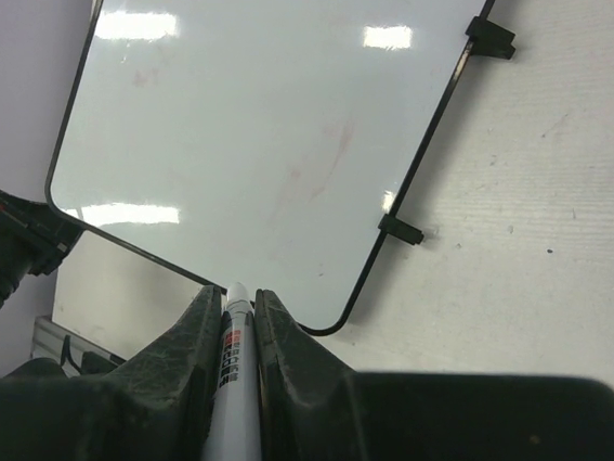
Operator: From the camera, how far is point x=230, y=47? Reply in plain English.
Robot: Roughly 37.4 centimeters from the viewpoint.
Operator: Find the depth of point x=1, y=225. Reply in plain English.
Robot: About 42.9 centimeters from the camera.
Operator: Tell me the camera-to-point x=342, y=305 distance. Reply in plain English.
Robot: Estimated at 39.2 centimeters.
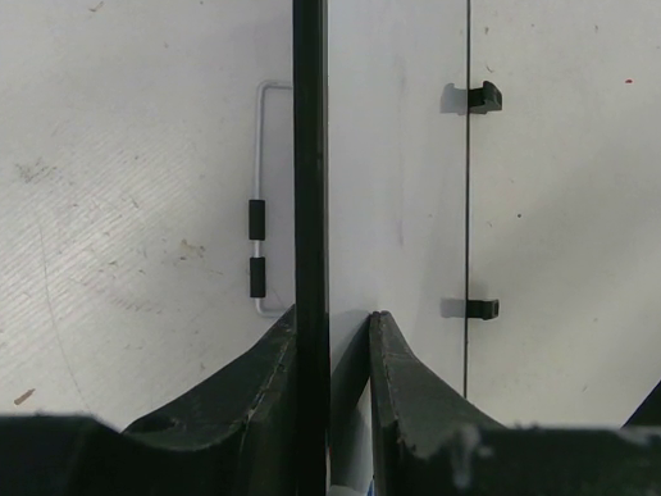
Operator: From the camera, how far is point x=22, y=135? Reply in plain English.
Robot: Roughly 32.3 centimeters from the viewpoint.
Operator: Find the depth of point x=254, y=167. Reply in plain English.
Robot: About 36.2 centimeters from the camera.
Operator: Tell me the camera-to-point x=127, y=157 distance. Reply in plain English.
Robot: Estimated at 33.9 centimeters.
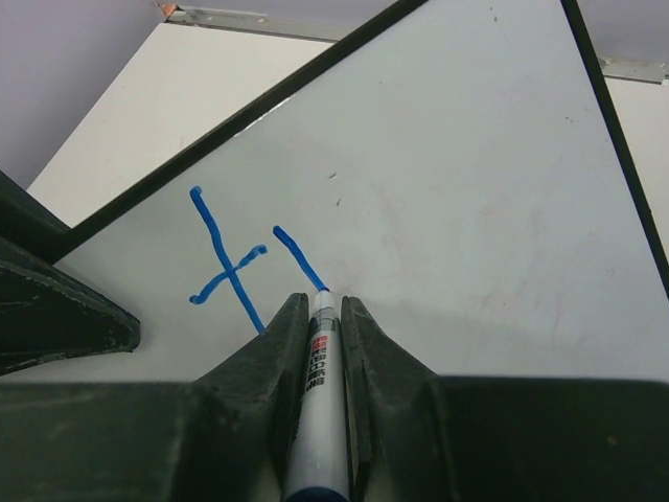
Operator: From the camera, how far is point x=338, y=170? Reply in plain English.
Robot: Roughly 16.8 centimeters from the viewpoint.
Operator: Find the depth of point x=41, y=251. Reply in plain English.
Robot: About 15.5 centimeters from the camera.
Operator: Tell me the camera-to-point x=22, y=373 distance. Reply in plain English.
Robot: Estimated at 16.2 centimeters.
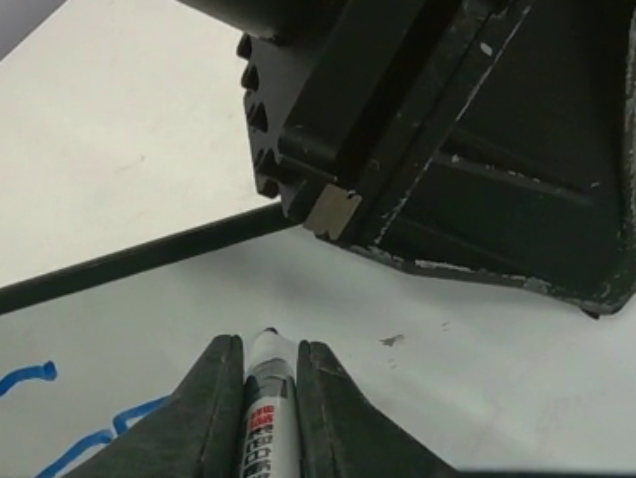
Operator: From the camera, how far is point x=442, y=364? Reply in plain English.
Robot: Roughly 19.1 centimeters from the viewpoint.
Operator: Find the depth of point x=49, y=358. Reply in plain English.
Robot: About 19.0 centimeters from the camera.
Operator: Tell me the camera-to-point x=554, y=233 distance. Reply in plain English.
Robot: Estimated at 15.9 centimeters.
